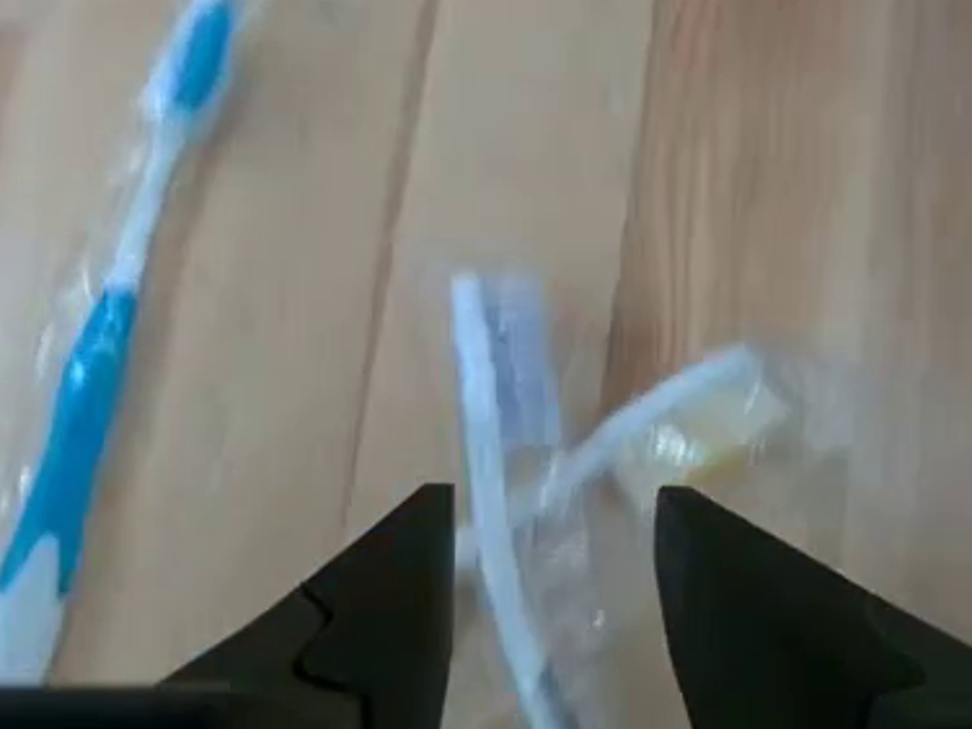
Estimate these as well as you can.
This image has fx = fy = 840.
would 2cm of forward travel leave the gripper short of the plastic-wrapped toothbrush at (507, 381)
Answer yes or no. yes
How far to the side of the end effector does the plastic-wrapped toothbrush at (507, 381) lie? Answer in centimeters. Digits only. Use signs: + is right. -0.5
